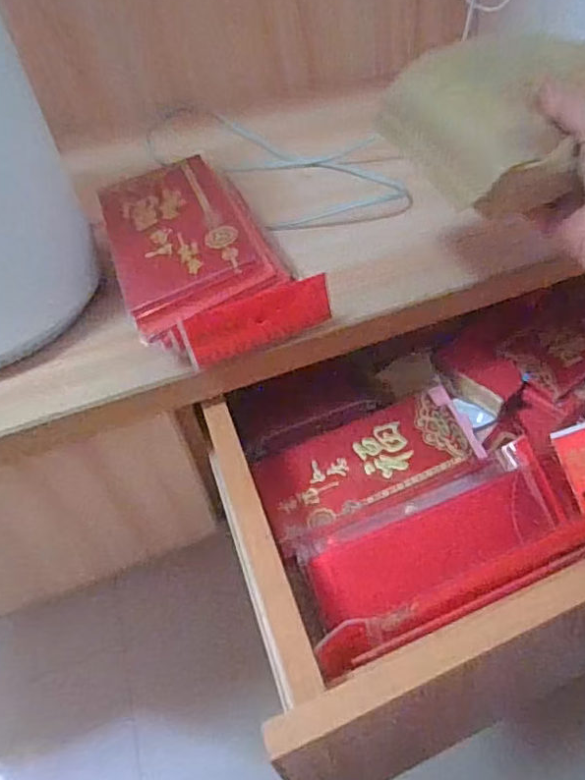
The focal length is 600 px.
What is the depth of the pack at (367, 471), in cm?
50.3
